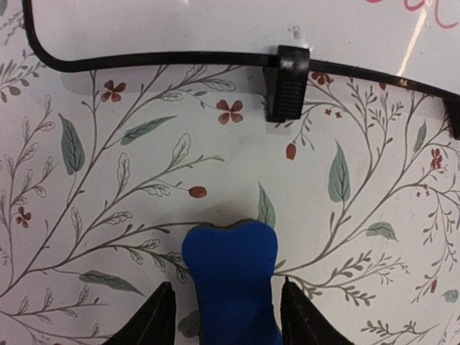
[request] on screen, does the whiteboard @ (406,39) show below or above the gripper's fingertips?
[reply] above
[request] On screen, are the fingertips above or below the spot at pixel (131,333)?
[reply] above
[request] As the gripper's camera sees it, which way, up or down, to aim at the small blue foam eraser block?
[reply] up
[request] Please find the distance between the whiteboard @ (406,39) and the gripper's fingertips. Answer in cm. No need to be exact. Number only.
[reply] 15
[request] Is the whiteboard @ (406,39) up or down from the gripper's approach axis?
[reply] up
